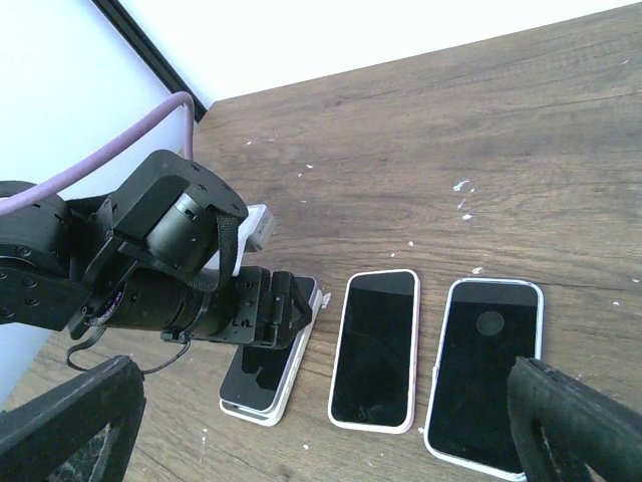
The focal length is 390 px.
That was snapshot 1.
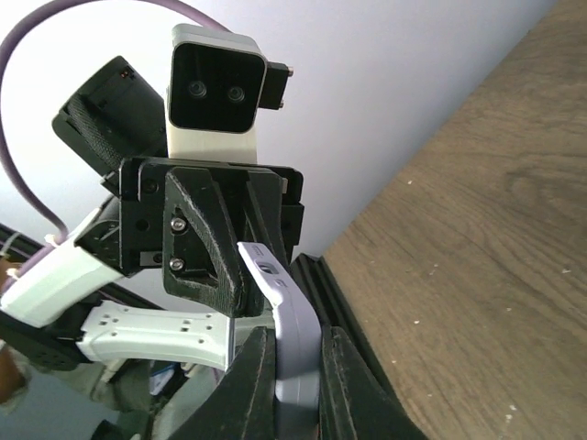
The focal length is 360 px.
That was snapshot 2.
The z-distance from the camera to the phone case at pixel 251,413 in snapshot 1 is 37.8 cm.
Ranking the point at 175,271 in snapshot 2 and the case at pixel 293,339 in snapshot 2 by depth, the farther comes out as the point at 175,271 in snapshot 2.
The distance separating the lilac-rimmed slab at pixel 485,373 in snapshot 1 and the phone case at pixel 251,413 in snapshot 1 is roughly 21.8 cm.
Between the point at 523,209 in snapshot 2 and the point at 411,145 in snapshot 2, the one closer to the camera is the point at 523,209 in snapshot 2.
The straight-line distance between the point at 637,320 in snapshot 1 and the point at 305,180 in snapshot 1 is 41.1 cm.
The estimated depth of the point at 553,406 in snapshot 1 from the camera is 7.6 cm.
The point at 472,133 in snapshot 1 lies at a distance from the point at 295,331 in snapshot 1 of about 31.8 cm.
